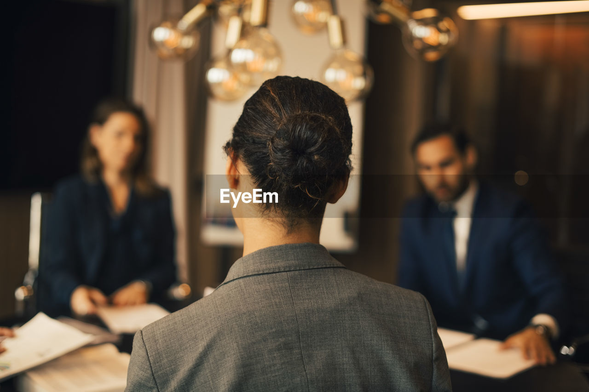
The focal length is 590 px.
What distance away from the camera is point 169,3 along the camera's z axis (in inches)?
152

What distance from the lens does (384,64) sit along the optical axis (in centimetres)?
392

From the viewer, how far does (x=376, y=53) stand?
3.93 metres

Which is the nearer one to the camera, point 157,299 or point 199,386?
point 199,386

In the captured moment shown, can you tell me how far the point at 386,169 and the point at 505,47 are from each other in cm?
109

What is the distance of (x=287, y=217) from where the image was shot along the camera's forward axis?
98 centimetres

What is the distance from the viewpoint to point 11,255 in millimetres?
3414

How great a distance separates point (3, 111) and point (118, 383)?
2.31 meters

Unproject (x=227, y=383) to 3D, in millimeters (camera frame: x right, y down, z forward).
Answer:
(-102, 283, 887)

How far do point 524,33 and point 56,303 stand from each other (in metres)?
3.17

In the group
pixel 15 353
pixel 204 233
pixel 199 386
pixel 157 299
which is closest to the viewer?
pixel 199 386

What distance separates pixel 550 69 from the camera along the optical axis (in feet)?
12.2

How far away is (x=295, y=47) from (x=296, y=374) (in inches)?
123

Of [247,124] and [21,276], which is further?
[21,276]

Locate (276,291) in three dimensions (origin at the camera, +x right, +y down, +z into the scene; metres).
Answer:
(-0.03, 0.15, 0.93)

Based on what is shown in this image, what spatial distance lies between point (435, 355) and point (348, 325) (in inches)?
7.2

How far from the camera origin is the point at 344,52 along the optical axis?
1863 mm

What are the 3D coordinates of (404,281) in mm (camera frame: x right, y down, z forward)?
(494, 385, 2629)

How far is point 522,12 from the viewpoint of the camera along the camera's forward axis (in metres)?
3.72

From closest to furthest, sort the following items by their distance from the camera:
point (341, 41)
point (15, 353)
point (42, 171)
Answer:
1. point (15, 353)
2. point (341, 41)
3. point (42, 171)

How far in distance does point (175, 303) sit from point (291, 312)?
1422mm

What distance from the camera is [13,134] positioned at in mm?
3236
